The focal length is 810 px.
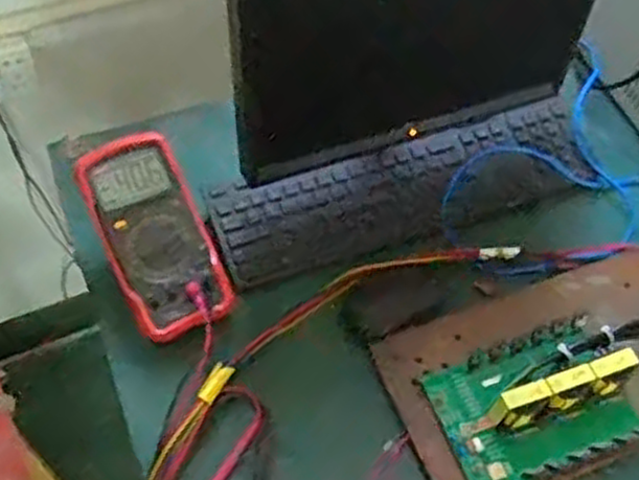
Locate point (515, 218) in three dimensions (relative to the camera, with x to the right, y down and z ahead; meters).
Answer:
(0.222, -0.025, 0.920)

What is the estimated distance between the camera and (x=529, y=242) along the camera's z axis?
36.05 inches

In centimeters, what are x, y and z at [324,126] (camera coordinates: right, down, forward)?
(0.6, -12.3, 86.8)

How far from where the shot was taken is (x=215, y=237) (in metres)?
0.841

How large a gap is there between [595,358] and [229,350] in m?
0.351

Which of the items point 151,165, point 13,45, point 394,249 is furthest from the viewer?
point 13,45

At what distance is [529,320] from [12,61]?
0.706 meters

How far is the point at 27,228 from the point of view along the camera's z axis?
139.6cm

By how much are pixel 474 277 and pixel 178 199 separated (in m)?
0.313

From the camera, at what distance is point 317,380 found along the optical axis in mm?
778

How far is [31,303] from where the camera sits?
150.4cm

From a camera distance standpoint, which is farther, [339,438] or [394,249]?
[394,249]

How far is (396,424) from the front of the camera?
0.762 meters

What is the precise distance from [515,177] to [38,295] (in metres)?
0.960

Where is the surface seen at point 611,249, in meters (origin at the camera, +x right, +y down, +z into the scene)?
(0.320, 0.010, 0.892)

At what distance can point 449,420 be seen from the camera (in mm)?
753

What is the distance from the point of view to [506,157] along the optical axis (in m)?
0.913

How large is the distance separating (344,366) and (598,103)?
0.489 meters

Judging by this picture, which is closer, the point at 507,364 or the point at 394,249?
the point at 507,364

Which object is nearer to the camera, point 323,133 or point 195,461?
point 195,461

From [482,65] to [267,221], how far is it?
287mm

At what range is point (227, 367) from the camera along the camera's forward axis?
0.762m

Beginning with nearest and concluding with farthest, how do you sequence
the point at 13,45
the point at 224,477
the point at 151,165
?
the point at 224,477
the point at 151,165
the point at 13,45
